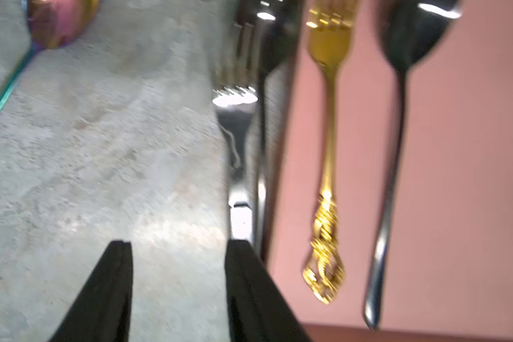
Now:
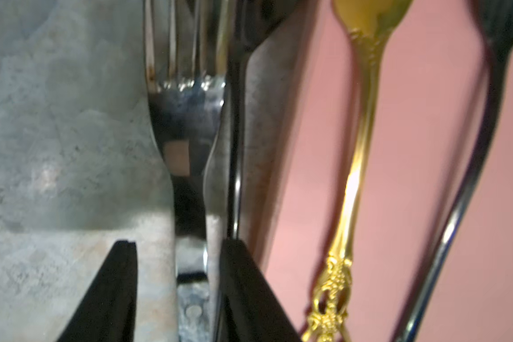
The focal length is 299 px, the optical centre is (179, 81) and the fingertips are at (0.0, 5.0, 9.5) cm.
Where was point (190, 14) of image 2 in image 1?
[238, 57]
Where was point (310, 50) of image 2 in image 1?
[298, 78]
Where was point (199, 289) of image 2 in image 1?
[244, 211]
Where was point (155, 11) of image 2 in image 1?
[221, 56]
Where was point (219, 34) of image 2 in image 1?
[252, 67]
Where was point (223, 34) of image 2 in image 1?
[255, 67]
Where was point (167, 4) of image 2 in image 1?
[227, 53]
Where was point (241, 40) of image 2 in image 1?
[264, 70]
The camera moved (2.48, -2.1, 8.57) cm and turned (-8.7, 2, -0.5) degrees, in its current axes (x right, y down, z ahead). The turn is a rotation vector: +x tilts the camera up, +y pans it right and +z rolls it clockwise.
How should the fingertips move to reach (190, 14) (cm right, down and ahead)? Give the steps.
In image 1: (238, 57)
Lens distortion: small
Corrected for the turn = (238, 57) rotated by (8.7, -2, 0.5) degrees = (229, 11)
Shift in x = 229 − 190 = 39 px
Pixels from centre = 229 − 179 = 50 px
Depth = (focal length × move right − pixels from centre × move ahead) / shift = (299 × 2.48 − 50 × 8.57) / 39 = (741.52 − 428.5) / 39 = 313.02 / 39 = 8.0 cm
Right of the camera = (x − centre x) × depth / focal length = (190 − 179) × 8.0 / 299 = 0.3 cm
Down from the camera = (y − centre y) × depth / focal length = (14 − 81) × 8.0 / 299 = -1.8 cm
Offset = (right, down, depth) − fingertips = (0.3, -1.8, 8.0) − (0.0, 5.0, 9.5) = (0.3, -6.8, -1.5) cm
Is that point where the fingertips would close? no
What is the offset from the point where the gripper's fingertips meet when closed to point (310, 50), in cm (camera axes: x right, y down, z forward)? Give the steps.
In image 1: (298, 78)
Lens distortion: small
Corrected for the turn = (298, 78) rotated by (8.7, -2, 0.5) degrees = (288, 34)
Shift in x = 288 − 310 = -22 px
Pixels from centre = 288 − 179 = 109 px
Depth = (focal length × move right − pixels from centre × move ahead) / shift = (299 × 2.48 − 109 × 8.57) / (-22) = (741.52 − 934.13) / (-22) = -192.61 / (-22) = 8.8 cm
Right of the camera = (x − centre x) × depth / focal length = (310 − 179) × 8.8 / 299 = 3.9 cm
Down from the camera = (y − centre y) × depth / focal length = (50 − 81) × 8.8 / 299 = -0.9 cm
Offset = (right, down, depth) − fingertips = (3.9, -0.9, 8.8) − (0.0, 5.0, 9.5) = (3.9, -5.9, -0.7) cm
Is that point where the fingertips would close? no
